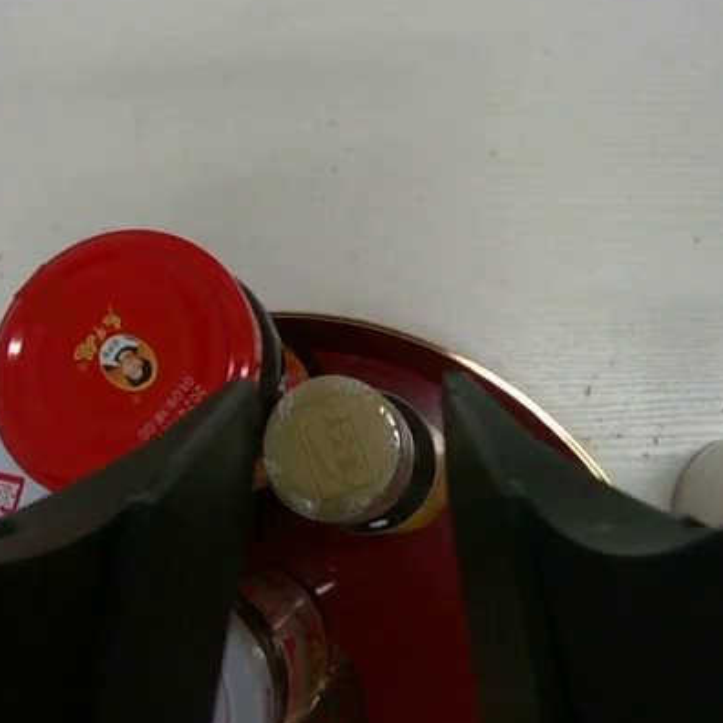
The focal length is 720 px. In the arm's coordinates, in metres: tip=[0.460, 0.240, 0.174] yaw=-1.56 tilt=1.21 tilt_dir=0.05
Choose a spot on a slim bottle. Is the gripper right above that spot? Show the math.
Slim bottle: at (340, 450)
Spot straight below the gripper: (347, 393)
Offset right in the picture ~ 0.000 m
Offset up in the picture ~ -0.013 m
Picture right, in the arm's axes = (cos(yaw), sin(yaw)) = (cos(-1.56), sin(-1.56)) = (0.011, -1.000)
Picture up, in the arm's axes = (-sin(yaw), cos(yaw)) = (1.000, 0.011)
Move = offset right * picture right + offset up * picture up = 0.000 * (0.011, -1.000) + (-0.013) * (1.000, 0.011) = (-0.013, 0.000) m
Goal = tip + move = (0.460, 0.240) + (-0.013, 0.000) = (0.447, 0.240) m
Length of the move = sqrt((-0.013)**2 + 0.000**2) = 0.013 m
Lined up (within 0.02 m)? 0.013 < 0.02, so yes
